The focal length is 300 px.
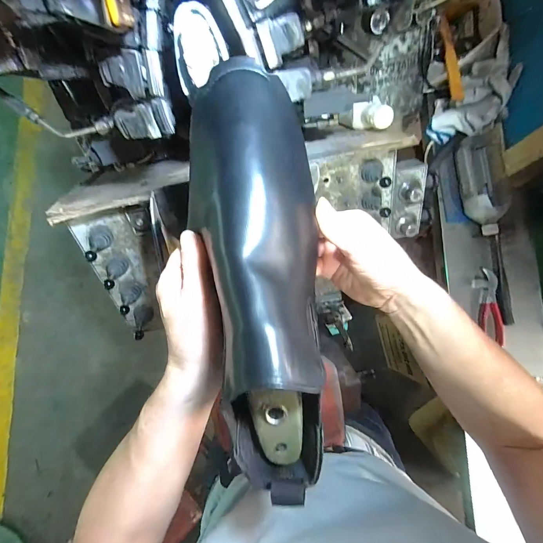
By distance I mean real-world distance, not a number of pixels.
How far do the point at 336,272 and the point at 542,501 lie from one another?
259 mm

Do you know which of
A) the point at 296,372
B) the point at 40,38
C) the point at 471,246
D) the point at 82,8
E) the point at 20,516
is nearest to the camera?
the point at 296,372

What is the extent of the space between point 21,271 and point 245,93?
1.83 metres

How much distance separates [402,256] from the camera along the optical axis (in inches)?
10.93

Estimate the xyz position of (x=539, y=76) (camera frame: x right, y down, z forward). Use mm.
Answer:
(555, -403, 614)

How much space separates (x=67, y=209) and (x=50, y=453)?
65.05 inches

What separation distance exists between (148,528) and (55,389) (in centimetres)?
166.1

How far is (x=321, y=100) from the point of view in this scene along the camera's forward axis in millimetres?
462

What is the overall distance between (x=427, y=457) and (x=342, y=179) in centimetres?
138.2

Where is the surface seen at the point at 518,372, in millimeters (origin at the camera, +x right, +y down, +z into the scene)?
(246, 100, 295)

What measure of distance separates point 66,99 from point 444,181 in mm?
893

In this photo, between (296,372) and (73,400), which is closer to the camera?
(296,372)

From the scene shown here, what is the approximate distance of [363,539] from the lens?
0.826 ft

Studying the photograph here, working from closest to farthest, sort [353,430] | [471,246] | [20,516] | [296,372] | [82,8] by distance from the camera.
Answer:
[296,372], [82,8], [353,430], [471,246], [20,516]

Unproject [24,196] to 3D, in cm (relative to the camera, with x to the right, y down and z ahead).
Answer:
(-132.5, -40.5, 159.1)

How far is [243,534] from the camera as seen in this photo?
0.921ft

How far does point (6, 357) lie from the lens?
4.877 ft

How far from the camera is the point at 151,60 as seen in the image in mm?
306

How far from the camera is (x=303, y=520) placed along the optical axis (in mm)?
284

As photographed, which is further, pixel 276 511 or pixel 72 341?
pixel 72 341

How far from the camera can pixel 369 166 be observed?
1.921 feet

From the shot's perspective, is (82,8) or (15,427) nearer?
(82,8)

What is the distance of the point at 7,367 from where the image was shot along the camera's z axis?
1.48 meters
